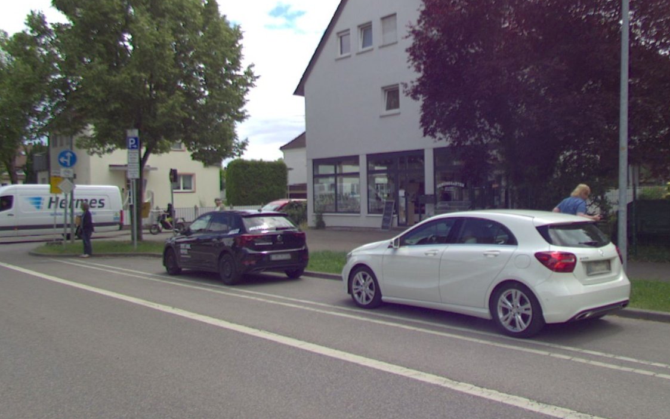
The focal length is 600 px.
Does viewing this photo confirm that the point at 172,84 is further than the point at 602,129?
Yes

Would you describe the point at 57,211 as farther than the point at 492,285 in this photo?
Yes

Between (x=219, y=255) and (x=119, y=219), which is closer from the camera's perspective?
(x=219, y=255)

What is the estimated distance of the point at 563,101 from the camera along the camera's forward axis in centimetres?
1167

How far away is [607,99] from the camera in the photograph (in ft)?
38.7

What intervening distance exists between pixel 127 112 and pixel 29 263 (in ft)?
18.5

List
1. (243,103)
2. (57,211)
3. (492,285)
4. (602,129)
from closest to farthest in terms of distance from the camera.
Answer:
(492,285) < (602,129) < (243,103) < (57,211)

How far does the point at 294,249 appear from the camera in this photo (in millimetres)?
11943

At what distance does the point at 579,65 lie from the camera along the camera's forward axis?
12.9 metres

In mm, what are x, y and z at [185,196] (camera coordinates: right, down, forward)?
(-10285, -925, 42277)

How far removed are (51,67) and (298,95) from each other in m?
10.3

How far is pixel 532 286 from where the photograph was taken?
253 inches

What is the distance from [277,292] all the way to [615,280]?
5.91 m

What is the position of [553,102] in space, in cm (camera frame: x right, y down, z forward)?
(453, -215, 1198)

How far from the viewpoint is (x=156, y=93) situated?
2347 centimetres

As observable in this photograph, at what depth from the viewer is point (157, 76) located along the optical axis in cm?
2458

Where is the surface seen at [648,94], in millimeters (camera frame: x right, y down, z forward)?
(6553, -2330, 11899)

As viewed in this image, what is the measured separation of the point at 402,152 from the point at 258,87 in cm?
639

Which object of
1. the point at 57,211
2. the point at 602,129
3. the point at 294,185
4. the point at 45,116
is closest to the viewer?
the point at 602,129

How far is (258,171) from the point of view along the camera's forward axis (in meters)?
44.8

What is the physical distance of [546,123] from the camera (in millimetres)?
12134

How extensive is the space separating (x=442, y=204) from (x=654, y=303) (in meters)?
13.6

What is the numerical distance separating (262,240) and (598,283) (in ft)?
22.3
